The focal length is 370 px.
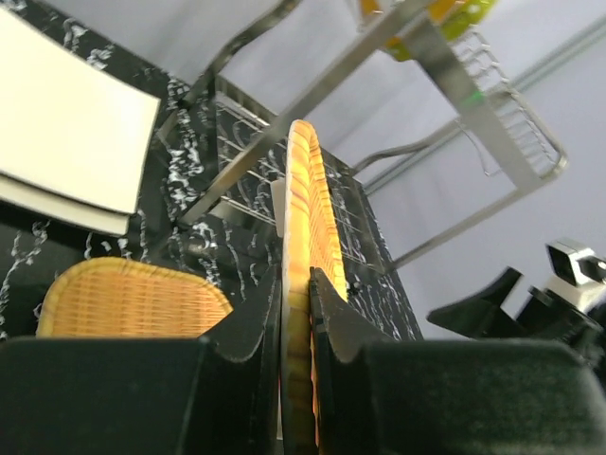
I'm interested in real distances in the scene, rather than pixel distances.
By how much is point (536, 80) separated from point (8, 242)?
102.6 cm

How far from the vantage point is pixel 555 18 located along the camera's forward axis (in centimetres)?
75.1

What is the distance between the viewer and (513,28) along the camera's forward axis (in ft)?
2.45

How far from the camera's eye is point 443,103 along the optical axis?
0.88m

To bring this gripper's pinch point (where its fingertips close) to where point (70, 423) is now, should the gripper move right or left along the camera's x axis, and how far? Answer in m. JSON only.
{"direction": "left", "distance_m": 0.017}

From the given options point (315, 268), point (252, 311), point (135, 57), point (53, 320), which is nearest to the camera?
point (252, 311)

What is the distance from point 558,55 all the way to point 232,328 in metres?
1.02

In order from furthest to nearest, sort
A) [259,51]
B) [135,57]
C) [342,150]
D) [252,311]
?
1. [342,150]
2. [259,51]
3. [135,57]
4. [252,311]

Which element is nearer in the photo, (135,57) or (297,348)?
(297,348)

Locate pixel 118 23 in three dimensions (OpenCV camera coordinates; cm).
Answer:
(-28.6, -32.0, 56.2)

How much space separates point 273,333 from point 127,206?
0.37 metres

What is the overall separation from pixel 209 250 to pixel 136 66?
0.34 meters

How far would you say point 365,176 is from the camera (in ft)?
3.46

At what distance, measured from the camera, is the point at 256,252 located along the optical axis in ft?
1.88

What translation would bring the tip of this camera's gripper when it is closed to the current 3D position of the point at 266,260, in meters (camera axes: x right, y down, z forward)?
(-0.058, 0.026, 0.432)

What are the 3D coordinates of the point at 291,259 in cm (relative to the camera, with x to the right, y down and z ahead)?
(-0.5, 1.0, 12.9)

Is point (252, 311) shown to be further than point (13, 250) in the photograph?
No

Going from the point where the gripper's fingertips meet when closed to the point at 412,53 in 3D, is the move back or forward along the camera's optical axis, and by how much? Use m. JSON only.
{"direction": "forward", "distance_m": 0.190}

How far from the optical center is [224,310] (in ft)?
1.44

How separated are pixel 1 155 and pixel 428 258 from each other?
837 millimetres

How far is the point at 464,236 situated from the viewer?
0.87 metres

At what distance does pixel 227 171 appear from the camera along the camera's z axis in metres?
0.42

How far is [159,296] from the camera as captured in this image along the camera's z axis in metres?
0.39

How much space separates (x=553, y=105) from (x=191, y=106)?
77.5cm

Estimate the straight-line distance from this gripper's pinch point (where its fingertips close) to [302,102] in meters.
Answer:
0.26

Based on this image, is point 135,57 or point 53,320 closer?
point 53,320

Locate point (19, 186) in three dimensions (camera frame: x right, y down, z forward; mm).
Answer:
(-264, -41, 337)
